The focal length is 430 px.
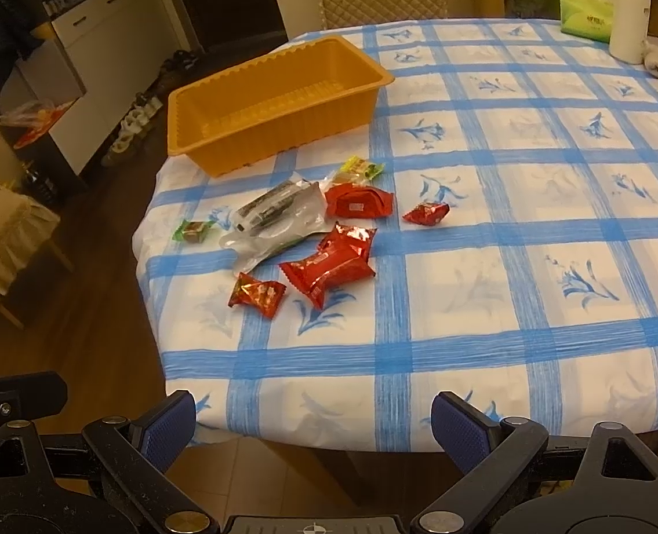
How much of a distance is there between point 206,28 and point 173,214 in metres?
3.249

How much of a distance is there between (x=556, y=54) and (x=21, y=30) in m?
2.357

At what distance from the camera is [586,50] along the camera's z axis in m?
0.608

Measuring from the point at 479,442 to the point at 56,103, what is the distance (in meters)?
2.648

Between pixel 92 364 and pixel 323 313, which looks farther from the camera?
pixel 92 364

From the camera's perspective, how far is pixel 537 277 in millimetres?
336

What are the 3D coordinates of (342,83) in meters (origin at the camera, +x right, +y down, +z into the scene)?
(0.022, -0.274, 0.606)

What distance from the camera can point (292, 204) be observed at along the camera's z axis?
423 millimetres

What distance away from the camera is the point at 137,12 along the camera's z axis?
2.388 metres

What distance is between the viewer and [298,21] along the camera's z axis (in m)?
1.512

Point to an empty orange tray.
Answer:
[273, 106]

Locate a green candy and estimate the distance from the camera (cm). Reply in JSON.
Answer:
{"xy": [193, 230], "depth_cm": 44.1}

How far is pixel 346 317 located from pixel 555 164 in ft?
0.954

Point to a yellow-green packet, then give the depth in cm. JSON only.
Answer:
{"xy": [362, 169], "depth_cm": 45.0}

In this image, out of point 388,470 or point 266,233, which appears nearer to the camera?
point 266,233

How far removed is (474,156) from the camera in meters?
0.452

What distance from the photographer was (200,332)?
0.368 meters

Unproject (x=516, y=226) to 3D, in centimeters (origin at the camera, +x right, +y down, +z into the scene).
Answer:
(17.4, -3.9, 37.6)

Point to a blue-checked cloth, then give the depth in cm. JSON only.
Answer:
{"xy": [546, 270], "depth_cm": 34.0}

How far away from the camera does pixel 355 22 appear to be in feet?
4.227

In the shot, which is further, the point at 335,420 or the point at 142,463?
the point at 335,420
